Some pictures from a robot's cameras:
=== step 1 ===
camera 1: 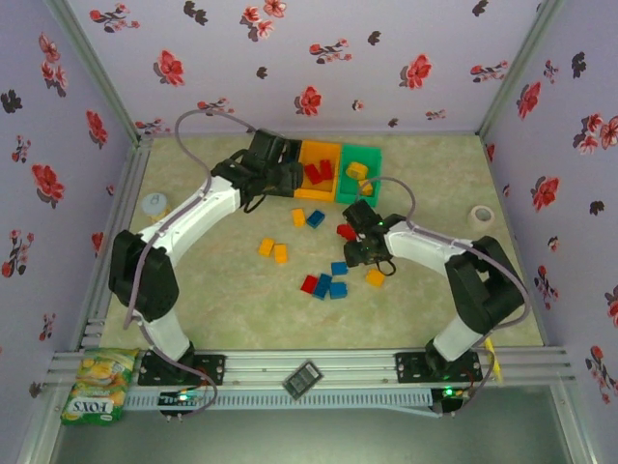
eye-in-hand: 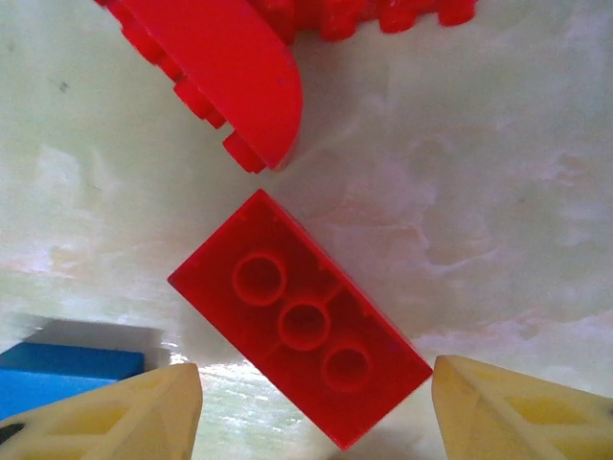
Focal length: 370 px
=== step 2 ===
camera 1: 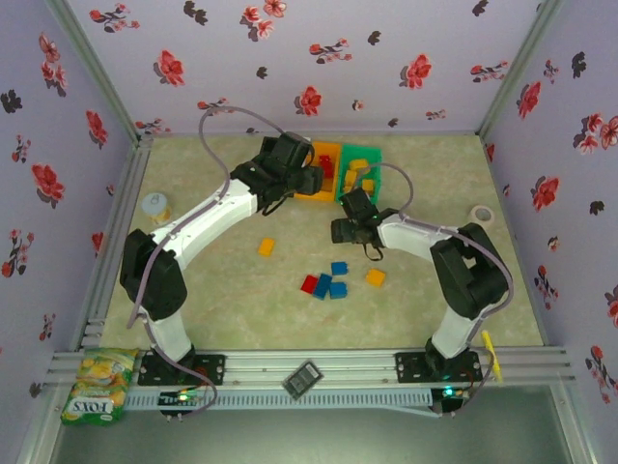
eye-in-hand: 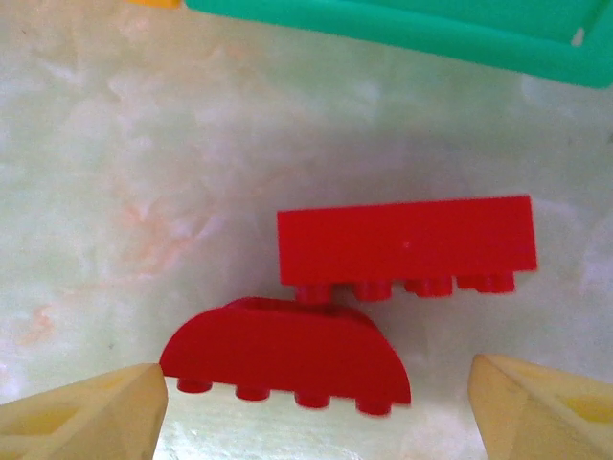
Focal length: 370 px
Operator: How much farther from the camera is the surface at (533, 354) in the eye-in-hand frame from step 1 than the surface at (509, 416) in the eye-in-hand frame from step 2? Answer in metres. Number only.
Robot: 0.044
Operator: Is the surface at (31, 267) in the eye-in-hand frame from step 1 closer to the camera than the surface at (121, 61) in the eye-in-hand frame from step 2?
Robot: yes
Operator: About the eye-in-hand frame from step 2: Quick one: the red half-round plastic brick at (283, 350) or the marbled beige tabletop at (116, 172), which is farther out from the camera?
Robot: marbled beige tabletop
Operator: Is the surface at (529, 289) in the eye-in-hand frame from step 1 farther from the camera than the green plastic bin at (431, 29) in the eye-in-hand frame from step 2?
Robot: yes
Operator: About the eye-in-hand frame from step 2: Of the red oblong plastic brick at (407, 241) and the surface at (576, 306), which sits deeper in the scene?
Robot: surface at (576, 306)
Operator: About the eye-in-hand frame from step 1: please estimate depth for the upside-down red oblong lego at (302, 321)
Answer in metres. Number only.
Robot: 0.096
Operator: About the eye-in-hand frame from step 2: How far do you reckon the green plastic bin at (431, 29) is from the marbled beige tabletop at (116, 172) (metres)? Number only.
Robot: 0.111
